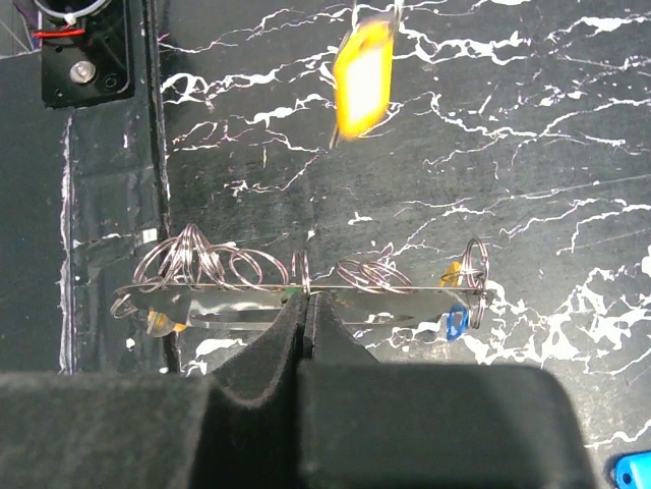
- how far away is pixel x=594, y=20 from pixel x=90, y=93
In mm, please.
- The distance is about 391mm.
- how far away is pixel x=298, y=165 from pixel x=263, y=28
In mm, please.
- The distance is about 123mm.
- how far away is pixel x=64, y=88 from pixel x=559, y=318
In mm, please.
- The distance is about 395mm.
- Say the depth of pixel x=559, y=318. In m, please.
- Its depth is about 0.278m.
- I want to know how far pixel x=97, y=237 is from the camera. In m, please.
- Somewhere near 0.315m.
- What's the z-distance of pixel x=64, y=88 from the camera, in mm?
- Maybe 342mm.
